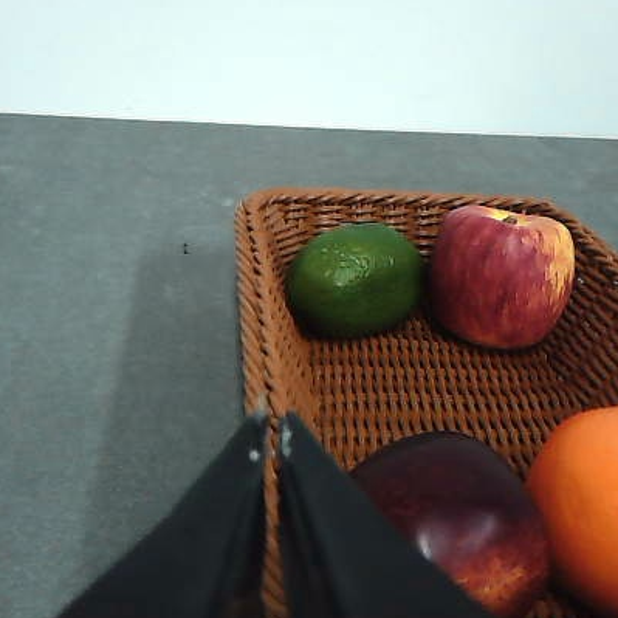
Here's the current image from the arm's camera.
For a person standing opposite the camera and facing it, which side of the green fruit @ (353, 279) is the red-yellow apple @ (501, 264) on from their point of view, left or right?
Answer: left
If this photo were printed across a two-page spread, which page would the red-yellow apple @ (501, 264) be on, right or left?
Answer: right
